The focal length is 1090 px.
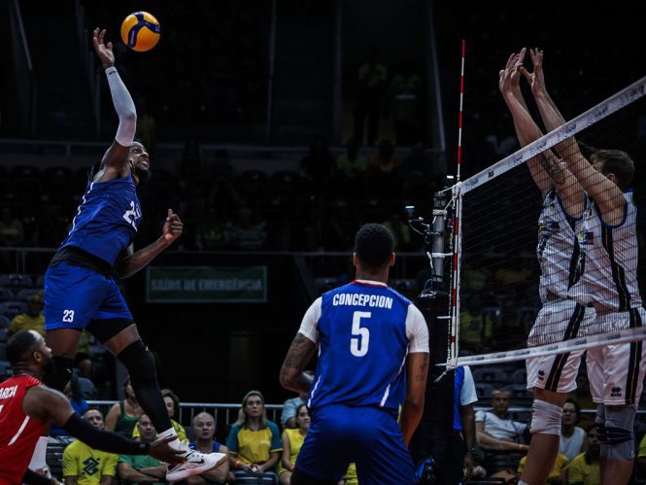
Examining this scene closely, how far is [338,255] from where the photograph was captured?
18.5m

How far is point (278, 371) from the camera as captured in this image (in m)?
20.1

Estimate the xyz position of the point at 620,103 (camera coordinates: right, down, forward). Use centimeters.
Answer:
(182, -85, 670)

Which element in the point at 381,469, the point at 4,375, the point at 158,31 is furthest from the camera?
the point at 4,375

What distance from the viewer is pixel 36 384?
6.70 m

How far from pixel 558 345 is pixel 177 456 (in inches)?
101

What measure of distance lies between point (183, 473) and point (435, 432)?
1940mm

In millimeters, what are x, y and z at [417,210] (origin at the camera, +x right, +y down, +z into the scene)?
(1809, -616, 21021)

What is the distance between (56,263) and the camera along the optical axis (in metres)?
7.85

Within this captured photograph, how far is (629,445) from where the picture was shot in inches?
288

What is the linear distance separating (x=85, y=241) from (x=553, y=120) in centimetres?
347

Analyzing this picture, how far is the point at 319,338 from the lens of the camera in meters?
6.37

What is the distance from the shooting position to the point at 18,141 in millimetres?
22930

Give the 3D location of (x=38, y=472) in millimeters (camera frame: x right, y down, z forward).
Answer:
(-1947, 1575, 7459)

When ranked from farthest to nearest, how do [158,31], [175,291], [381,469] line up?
[175,291]
[158,31]
[381,469]

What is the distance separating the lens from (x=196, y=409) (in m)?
18.5

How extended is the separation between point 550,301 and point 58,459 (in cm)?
715

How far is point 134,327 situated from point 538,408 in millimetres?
2947

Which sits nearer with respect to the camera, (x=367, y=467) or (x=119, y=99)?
(x=367, y=467)

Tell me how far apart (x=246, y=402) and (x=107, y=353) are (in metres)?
4.21

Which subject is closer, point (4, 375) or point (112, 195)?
point (112, 195)

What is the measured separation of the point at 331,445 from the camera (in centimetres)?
608

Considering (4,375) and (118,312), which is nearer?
(118,312)
